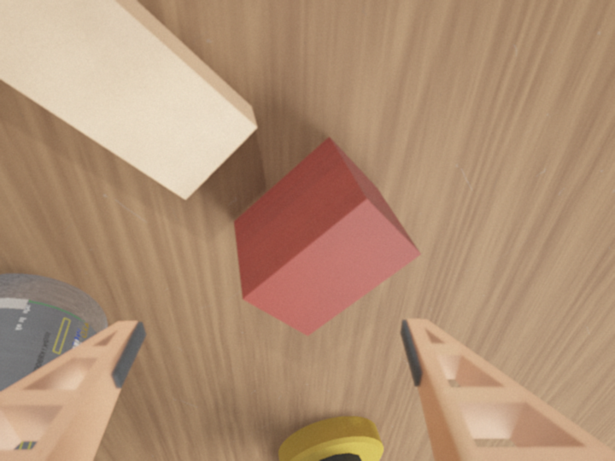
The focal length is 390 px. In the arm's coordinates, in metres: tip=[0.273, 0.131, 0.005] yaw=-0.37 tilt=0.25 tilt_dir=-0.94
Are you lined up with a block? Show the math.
Block: pixel (319, 242)
Going straight down, the gripper lands at: (244, 168)
Gap right in the picture ≈ 0.021 m
Gap up in the picture ≈ -0.005 m
Picture right, in the arm's axes = (cos(yaw), sin(yaw)) = (cos(-0.37), sin(-0.37)) = (0.932, -0.362)
Picture up, in the arm's axes = (-sin(yaw), cos(yaw)) = (0.362, 0.932)
Move = gap right × picture right + gap up × picture up = 0.021 × (0.932, -0.362) + (-0.005) × (0.362, 0.932) = (0.018, -0.012) m
Goal = tip + move = (0.273, 0.131) + (0.018, -0.012) = (0.291, 0.119) m
Length of the move = √(0.018² + (-0.012)²) = 0.022 m
Lined up (within 0.02 m)? 0.022 ≥ 0.02, so no
